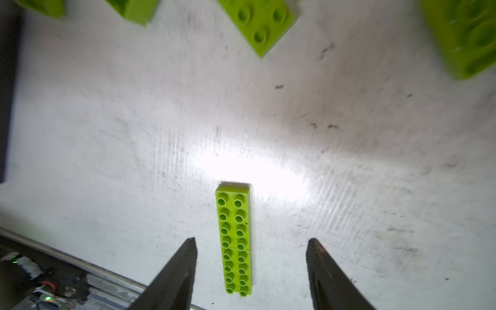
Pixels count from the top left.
> Where is the green brick at [448, 16] vertically relative to where my hand is pointing, in the wrist camera image?
Up by 10.7cm
> Gripper aimed at the lime-green studded plastic brick at [233, 196], within 1cm? True or false?
False
> Along the gripper's pointing direction, how far is the fingertip plane from the green brick at [448, 16]?
5.5cm
